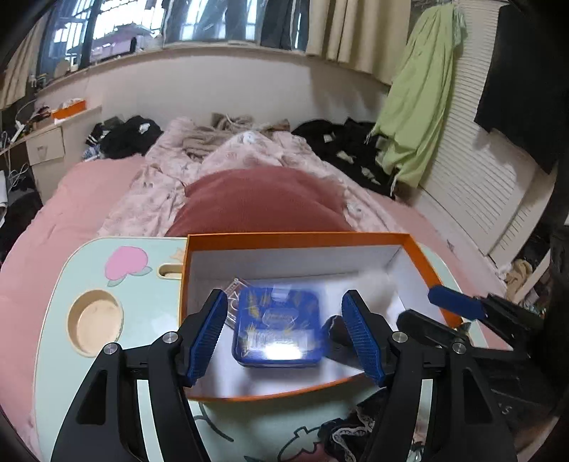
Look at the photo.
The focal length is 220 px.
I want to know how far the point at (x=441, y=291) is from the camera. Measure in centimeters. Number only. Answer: 15.1
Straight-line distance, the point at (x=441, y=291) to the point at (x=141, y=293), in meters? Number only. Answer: 0.284
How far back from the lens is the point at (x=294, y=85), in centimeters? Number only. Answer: 103.5
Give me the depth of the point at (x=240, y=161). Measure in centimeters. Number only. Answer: 49.9
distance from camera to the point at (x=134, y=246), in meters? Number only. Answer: 0.224
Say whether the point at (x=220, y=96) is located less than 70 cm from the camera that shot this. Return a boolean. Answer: False
